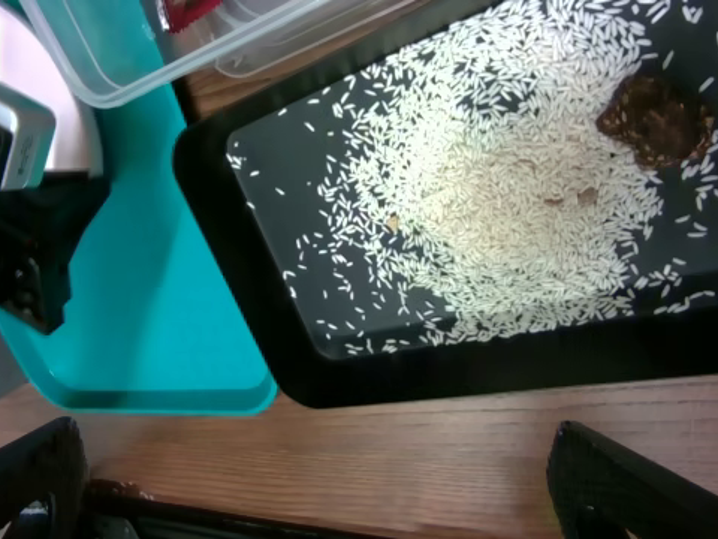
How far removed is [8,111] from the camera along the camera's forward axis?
0.657 feet

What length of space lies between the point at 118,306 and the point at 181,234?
0.107 metres

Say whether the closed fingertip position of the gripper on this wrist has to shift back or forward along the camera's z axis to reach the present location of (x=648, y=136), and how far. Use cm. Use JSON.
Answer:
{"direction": "forward", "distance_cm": 11.4}

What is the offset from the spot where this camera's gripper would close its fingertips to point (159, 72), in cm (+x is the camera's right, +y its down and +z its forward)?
(-6.7, -10.9, 8.3)

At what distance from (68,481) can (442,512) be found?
13.15 inches

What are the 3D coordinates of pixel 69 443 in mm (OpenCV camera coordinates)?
(-54, 33, 85)

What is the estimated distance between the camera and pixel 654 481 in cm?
7.2

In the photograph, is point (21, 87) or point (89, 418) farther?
point (89, 418)

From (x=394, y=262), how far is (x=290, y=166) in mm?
83

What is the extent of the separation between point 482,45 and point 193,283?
9.64 inches

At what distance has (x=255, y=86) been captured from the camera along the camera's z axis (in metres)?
0.271

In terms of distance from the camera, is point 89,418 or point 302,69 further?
point 89,418

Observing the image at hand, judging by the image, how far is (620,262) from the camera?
0.251 m

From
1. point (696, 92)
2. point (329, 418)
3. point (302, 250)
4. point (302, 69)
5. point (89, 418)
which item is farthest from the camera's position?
point (89, 418)

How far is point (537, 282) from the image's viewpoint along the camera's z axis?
0.878ft

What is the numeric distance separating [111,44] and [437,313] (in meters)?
0.219

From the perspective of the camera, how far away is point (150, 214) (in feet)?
1.103

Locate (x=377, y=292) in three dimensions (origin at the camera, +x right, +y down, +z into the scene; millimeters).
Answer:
(11, 14, 303)

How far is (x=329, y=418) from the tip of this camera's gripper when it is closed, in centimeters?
27.9

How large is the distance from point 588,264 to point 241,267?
7.65 inches

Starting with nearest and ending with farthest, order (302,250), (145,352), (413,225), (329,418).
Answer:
1. (413,225)
2. (302,250)
3. (329,418)
4. (145,352)

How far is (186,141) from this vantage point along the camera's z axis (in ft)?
0.855

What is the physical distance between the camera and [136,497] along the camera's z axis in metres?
0.505

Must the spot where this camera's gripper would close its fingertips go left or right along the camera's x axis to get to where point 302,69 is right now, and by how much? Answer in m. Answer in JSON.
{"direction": "left", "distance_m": 0.021}

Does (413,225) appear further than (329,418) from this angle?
No

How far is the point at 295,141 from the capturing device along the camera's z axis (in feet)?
0.909

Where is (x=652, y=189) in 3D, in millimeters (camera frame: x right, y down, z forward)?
(133, -36, 232)
